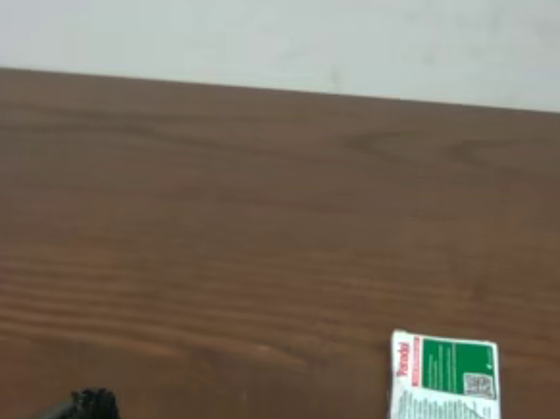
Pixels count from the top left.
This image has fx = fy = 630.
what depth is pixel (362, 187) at That's 472 mm.
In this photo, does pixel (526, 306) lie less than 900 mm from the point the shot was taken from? Yes
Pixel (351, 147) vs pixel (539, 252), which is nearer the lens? Pretty sure it's pixel (539, 252).
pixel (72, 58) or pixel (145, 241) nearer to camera Pixel (145, 241), I think.
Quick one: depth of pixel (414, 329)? 346 mm.
